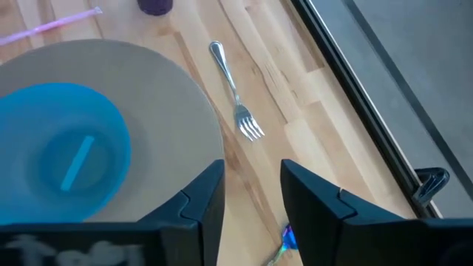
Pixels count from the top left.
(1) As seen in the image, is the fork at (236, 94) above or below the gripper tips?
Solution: above
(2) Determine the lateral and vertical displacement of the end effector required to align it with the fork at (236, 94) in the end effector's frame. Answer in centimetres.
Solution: left: 0.9, down: 2.6
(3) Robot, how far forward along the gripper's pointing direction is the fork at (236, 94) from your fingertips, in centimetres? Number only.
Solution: 29.4
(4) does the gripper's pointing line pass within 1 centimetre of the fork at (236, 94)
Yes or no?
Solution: no
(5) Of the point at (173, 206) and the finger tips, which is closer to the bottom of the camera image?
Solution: the point at (173, 206)
